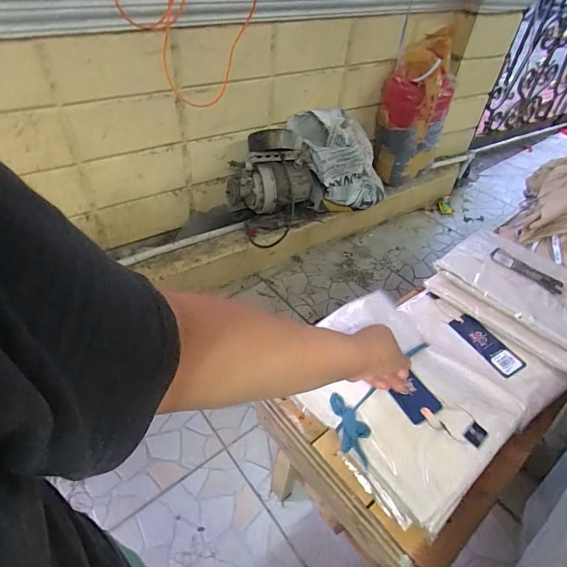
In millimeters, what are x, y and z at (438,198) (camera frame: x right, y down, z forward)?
(729, -399, 1800)

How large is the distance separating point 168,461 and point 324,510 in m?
0.40

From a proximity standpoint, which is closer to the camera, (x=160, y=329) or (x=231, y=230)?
(x=160, y=329)

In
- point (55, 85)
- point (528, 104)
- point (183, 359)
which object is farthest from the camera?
point (528, 104)

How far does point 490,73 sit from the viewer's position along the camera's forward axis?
60.59 inches

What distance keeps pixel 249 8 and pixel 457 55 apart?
91.6 centimetres

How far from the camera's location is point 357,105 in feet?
4.68

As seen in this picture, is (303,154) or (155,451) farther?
(303,154)

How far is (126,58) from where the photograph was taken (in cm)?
92.2

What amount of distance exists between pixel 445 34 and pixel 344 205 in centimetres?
67.4

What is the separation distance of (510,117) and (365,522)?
8.076 feet

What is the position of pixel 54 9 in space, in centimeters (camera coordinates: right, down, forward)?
(-46.0, -55.0, 76.8)

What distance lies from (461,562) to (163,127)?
1.29 meters

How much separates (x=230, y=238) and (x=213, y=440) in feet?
2.13

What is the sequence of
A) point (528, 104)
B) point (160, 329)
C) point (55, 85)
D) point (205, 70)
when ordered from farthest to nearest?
point (528, 104) > point (205, 70) > point (55, 85) > point (160, 329)

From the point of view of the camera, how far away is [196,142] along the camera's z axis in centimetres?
117.4

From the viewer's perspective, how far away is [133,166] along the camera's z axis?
44.79 inches

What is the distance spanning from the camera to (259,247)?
1300 mm

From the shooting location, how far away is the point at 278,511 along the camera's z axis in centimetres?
85.8

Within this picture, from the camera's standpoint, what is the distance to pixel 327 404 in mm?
484

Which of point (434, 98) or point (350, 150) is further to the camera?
point (434, 98)

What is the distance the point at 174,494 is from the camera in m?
0.87

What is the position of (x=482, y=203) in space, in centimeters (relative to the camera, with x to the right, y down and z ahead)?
(94.1, -37.7, 181.1)
